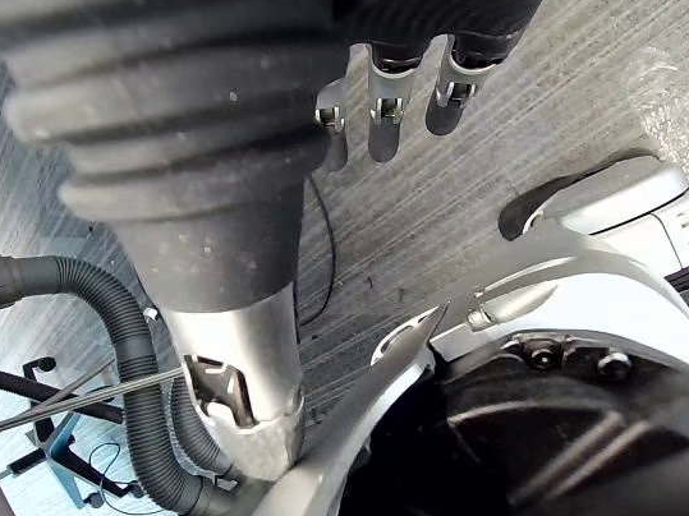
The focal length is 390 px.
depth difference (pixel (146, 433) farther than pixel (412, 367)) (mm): 477
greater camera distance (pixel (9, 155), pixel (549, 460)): pixel (9, 155)
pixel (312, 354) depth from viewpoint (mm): 776
